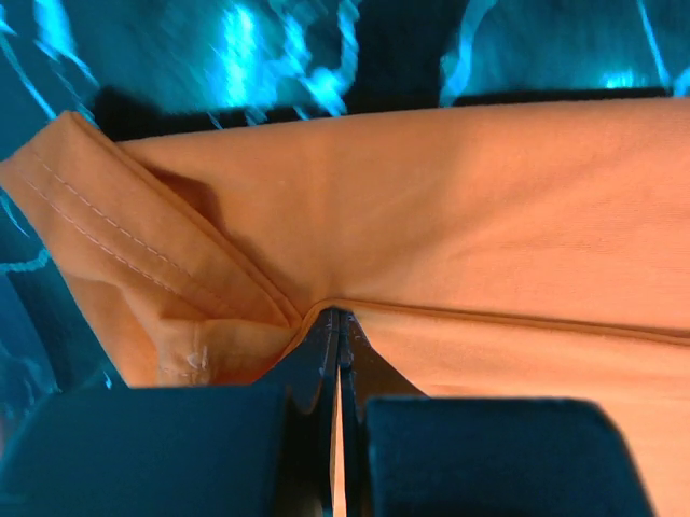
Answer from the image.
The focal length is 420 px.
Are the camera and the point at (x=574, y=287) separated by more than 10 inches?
no
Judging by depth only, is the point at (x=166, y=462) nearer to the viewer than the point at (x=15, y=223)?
yes
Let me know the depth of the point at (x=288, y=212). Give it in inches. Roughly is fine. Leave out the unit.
5
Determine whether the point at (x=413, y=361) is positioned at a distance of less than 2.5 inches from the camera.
no
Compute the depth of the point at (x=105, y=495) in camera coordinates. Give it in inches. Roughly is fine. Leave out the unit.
1
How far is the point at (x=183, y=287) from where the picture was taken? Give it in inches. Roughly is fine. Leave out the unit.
5
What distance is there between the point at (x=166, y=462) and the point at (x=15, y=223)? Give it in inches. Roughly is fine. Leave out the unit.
6
